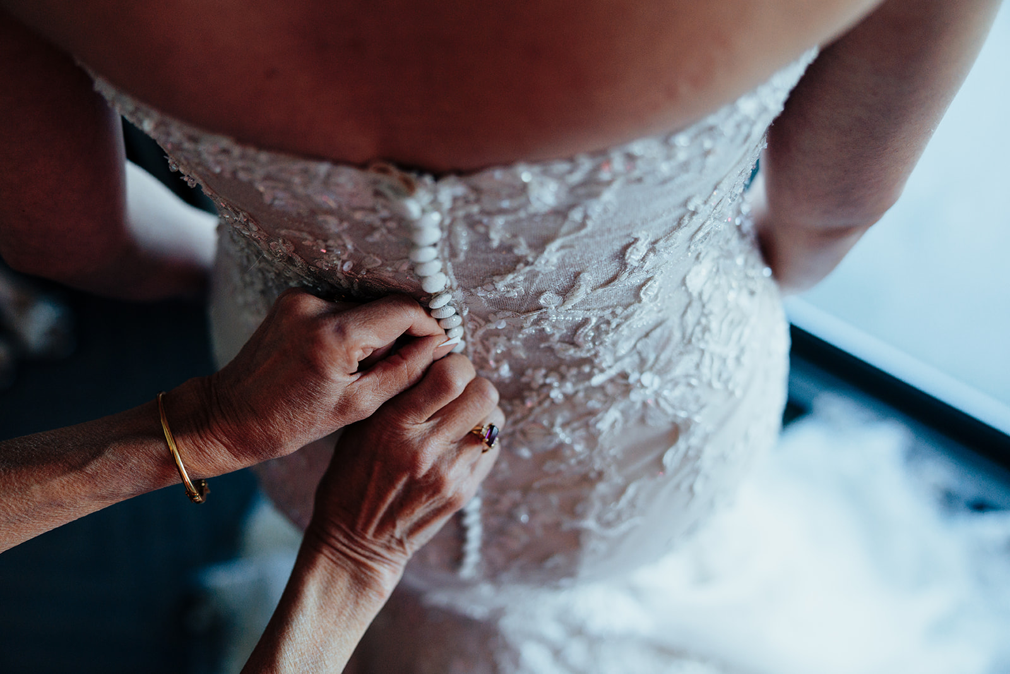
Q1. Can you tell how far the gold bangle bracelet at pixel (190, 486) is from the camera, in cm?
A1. ~40.4 centimeters

